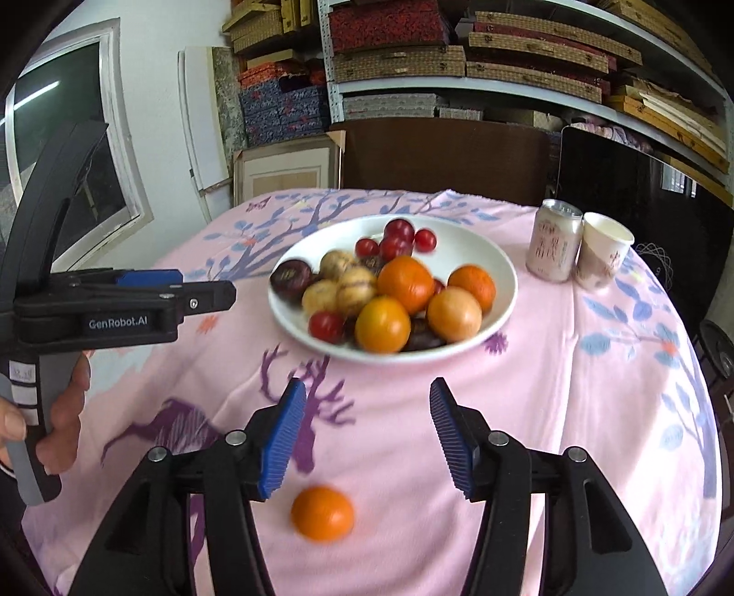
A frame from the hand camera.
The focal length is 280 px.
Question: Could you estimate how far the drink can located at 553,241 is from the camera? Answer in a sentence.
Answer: The camera sees the drink can located at 553,241 at a depth of 26.7cm.

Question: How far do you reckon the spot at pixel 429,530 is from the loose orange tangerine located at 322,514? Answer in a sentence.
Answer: The real-world distance between the spot at pixel 429,530 and the loose orange tangerine located at 322,514 is approximately 6.6cm.

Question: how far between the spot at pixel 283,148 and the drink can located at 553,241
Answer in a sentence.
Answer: The actual distance between the spot at pixel 283,148 and the drink can located at 553,241 is close to 125.1cm.

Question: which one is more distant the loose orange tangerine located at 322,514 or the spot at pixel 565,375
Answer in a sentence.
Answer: In this photo, of the loose orange tangerine located at 322,514 and the spot at pixel 565,375, the more distant one is the spot at pixel 565,375.

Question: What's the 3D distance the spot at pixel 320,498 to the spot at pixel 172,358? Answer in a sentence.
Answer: The segment joining the spot at pixel 320,498 and the spot at pixel 172,358 has a length of 23.0cm.

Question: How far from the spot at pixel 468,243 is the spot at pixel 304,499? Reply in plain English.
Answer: Straight-line distance, the spot at pixel 304,499 to the spot at pixel 468,243: 31.9cm.

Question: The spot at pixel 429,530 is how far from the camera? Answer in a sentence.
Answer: The image puts the spot at pixel 429,530 at a depth of 13.1cm.

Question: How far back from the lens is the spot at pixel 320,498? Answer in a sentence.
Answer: The camera is separated from the spot at pixel 320,498 by 12.9cm.

